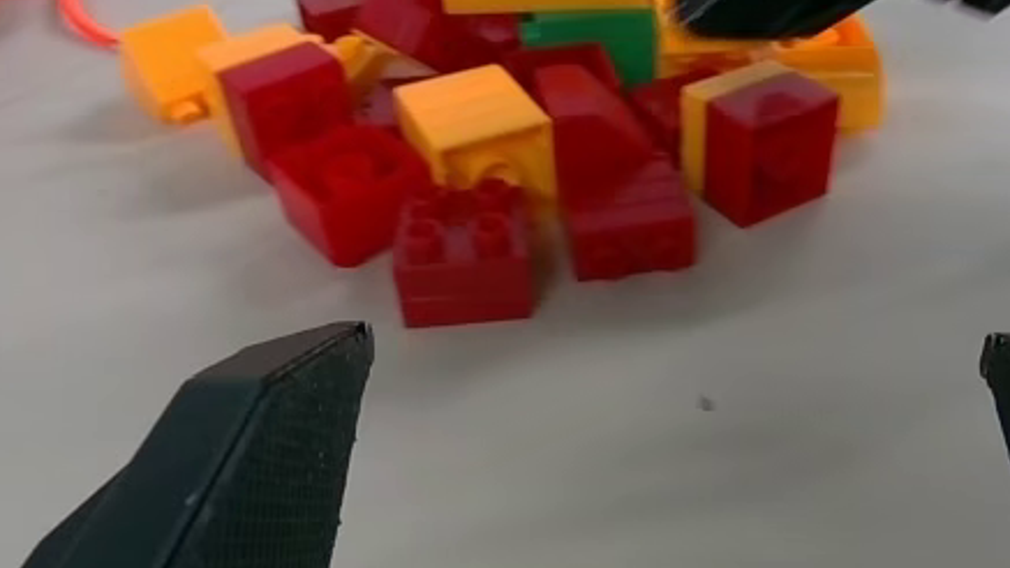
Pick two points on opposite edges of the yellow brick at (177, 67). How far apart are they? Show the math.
Real size ≈ 3.3 cm
Edge pixels: (162, 18), (194, 119)
Size in pixels = √((194 - 162)² + (119 - 18)²) = 106 px
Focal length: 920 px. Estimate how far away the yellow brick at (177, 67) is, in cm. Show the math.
Depth = focal length × real size / size in pixels = 920 × 3.3 / 106 = 28.6 cm
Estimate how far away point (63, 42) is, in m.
0.38
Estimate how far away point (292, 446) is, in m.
0.08
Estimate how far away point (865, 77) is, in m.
0.27
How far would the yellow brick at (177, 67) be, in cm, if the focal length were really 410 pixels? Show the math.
Depth = focal length × real size / size in pixels = 410 × 3.3 / 106 = 12.8 cm
